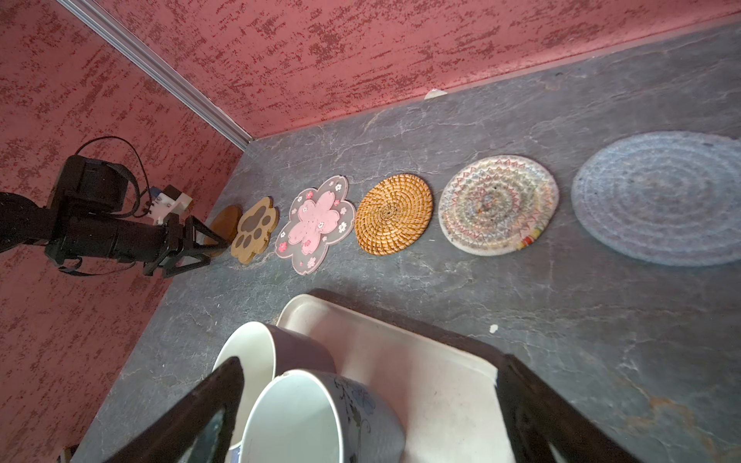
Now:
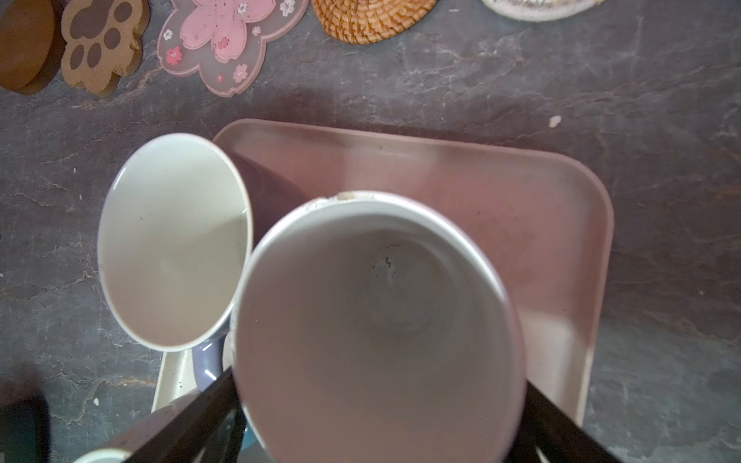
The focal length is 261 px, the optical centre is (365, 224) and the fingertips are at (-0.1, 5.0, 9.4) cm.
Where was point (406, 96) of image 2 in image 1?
[399, 291]
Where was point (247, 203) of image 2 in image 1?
[274, 360]
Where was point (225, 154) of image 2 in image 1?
[271, 333]
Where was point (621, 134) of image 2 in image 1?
[543, 349]
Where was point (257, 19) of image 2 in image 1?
[326, 232]
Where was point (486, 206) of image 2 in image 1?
[440, 389]
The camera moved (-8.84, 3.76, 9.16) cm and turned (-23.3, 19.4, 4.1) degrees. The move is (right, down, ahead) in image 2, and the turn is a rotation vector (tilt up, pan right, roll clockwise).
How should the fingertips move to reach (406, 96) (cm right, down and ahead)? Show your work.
In image 1: (399, 291)
Lens distortion: small
Without the rotation = (399, 291) rotated by (23.3, -19.4, -4.1) degrees = (309, 183)
Disparity in x = 309 - 406 = -97 px
Pixels from centre = 309 - 365 = -56 px
Depth = (focal length · move right - pixels from centre · move ahead) / disparity = (261 · (-8.84) - (-56) · 9.16) / (-97) = (-2307.24 - (-512.96)) / (-97) = -1794.28 / (-97) = 18.5 cm
Right of the camera ≈ 2.9 cm
Down from the camera ≈ -8.6 cm
Offset = (right, down, depth) - fingertips = (2.9, -8.6, 18.5) - (-0.1, 5.0, 9.4) = (3.0, -13.6, 9.1) cm
Would the fingertips close on that exact spot? no
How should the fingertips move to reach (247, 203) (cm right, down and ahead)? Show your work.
In image 1: (274, 360)
Lens distortion: small, but non-square pixels can throw off triangulation
Estimated depth ≈ 10.2 cm
Right of the camera = (x - centre x) · depth / focal length = (247 - 365) · 10.2 / 261 = -4.6 cm
Down from the camera = (y - centre y) · depth / focal length = (203 - 224) · 10.2 / 261 = -0.8 cm
Offset = (right, down, depth) - fingertips = (-4.6, -0.8, 10.2) - (-0.1, 5.0, 9.4) = (-4.5, -5.8, 0.8) cm
Would the fingertips close on that exact spot? no
